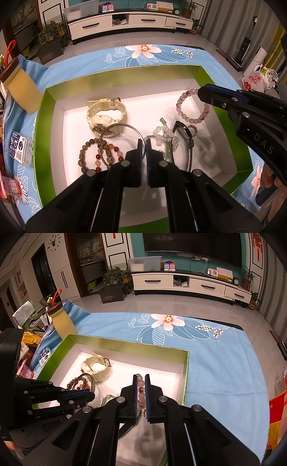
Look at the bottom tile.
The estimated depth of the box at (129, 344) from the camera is 7.5 inches.
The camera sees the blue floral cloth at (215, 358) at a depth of 8.9 inches.
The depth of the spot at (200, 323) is 12.5 inches.
